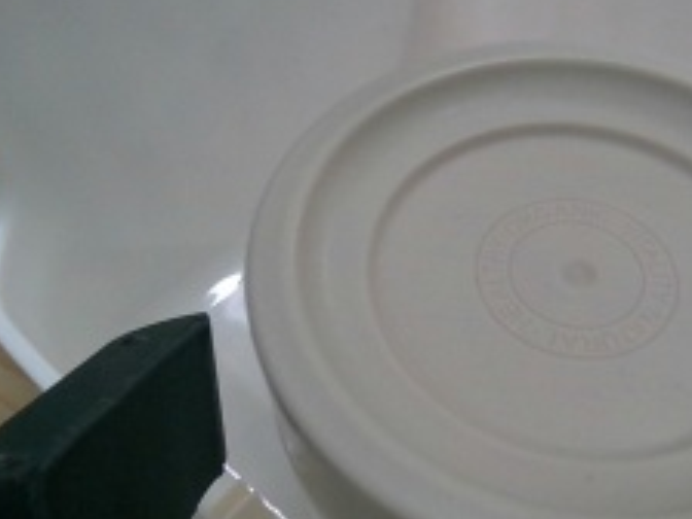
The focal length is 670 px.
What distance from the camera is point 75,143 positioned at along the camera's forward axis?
0.494ft

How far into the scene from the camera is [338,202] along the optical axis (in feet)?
0.283

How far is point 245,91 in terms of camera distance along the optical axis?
177 millimetres

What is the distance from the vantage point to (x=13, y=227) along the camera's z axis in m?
0.146

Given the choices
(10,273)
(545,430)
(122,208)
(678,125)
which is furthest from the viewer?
(122,208)

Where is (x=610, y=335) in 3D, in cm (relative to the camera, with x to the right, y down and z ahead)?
(3.1, 0.9, 7.4)

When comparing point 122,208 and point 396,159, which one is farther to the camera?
point 122,208

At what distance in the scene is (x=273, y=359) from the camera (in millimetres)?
70

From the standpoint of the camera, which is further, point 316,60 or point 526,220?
point 316,60

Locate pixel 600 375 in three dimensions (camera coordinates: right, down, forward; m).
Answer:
(0.028, 0.013, 0.070)

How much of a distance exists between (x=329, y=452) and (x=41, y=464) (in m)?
0.024

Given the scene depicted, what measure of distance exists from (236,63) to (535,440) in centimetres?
13.2

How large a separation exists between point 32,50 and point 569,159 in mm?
101

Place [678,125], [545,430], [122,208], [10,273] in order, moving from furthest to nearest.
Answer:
[122,208] → [10,273] → [678,125] → [545,430]

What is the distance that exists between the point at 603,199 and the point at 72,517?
0.233 feet

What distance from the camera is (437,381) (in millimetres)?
72

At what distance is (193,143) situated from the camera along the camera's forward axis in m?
0.173

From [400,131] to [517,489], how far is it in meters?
0.053

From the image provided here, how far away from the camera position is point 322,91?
0.643ft

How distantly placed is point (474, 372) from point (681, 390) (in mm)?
23

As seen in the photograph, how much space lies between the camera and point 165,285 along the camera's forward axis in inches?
7.08

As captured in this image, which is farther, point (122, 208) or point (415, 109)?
point (122, 208)

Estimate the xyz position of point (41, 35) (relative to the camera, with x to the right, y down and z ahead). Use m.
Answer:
(-0.054, -0.041, 0.137)
